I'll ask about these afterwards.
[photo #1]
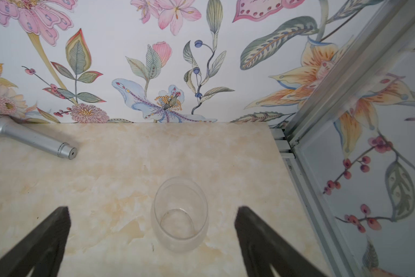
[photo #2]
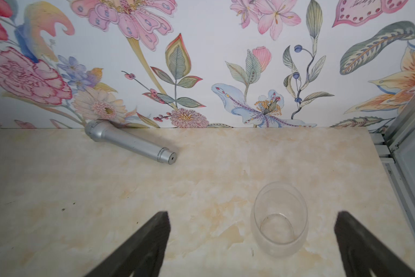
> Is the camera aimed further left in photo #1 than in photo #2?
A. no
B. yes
A
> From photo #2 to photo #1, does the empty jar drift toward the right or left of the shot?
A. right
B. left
B
